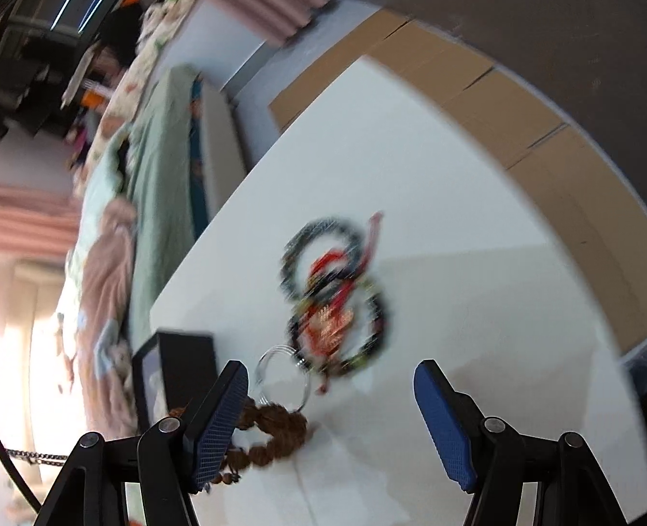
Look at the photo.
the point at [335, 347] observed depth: 0.168 meters
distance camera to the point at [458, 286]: 0.132 meters
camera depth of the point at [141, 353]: 0.251 meters
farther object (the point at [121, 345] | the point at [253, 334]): The point at [121, 345]
